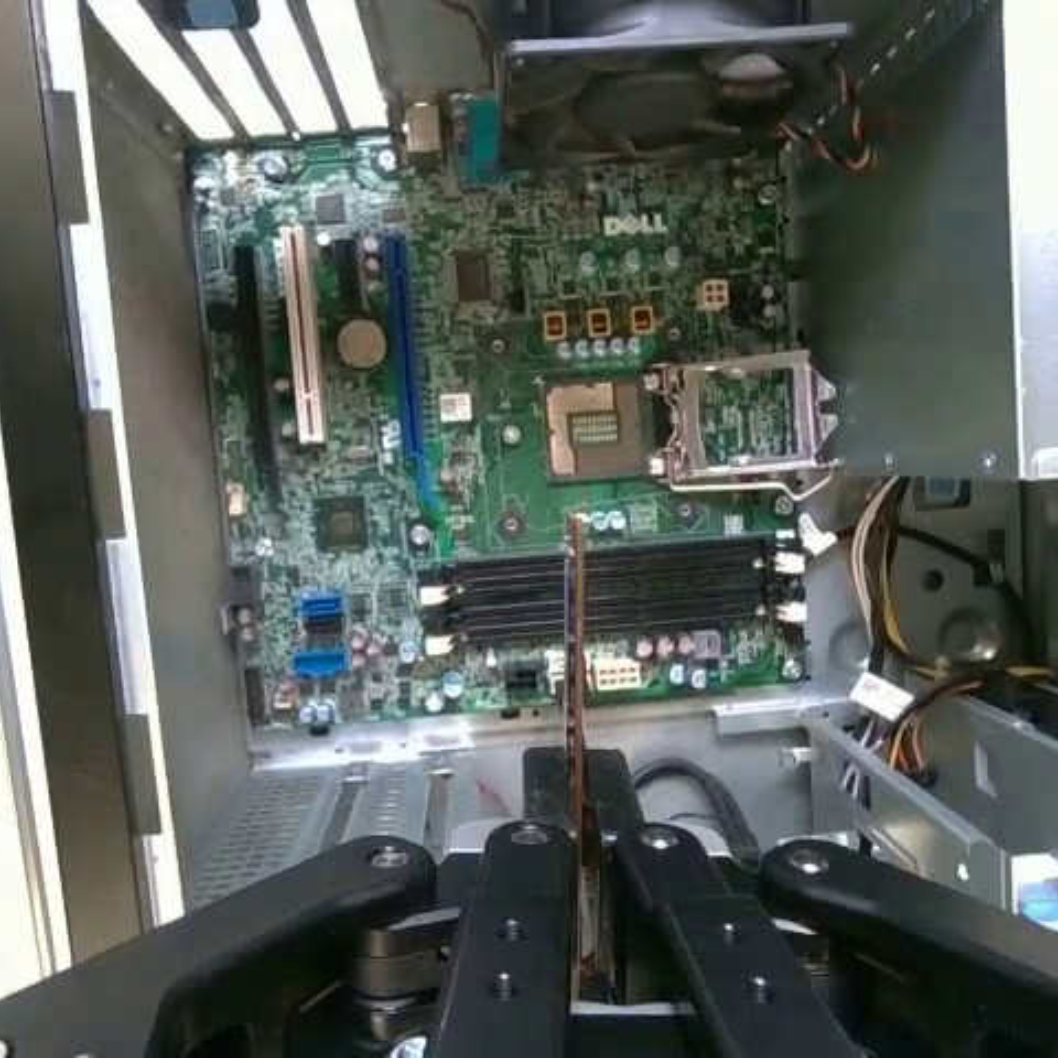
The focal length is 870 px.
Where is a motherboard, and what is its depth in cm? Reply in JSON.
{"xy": [459, 364], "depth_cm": 36.6}
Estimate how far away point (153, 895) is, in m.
0.23
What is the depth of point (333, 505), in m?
0.37
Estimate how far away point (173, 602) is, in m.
0.30
